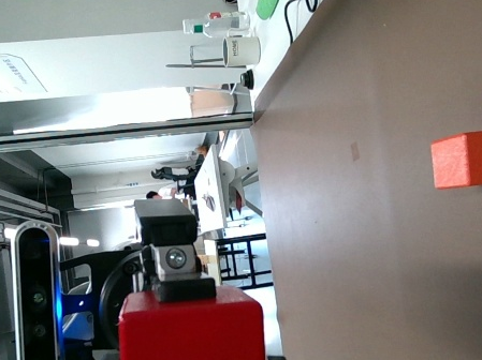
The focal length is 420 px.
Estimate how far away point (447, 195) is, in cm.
48.9
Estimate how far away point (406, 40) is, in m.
0.531
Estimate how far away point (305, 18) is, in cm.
85.9
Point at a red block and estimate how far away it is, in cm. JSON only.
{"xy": [470, 158], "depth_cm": 38.2}
